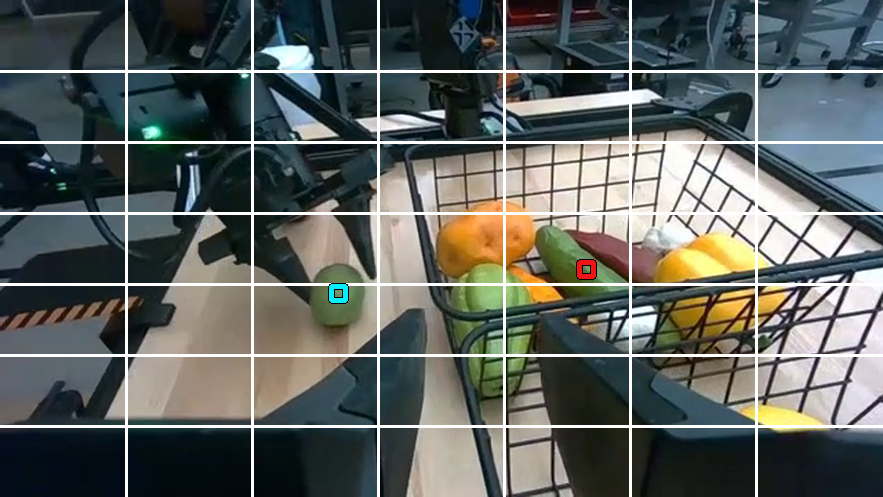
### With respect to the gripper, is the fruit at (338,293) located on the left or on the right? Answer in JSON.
{"answer": "left"}

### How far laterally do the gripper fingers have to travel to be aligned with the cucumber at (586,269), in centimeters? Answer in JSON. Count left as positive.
{"left_cm": -10.8}

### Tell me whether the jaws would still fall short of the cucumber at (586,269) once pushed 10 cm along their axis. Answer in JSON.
{"answer": true}

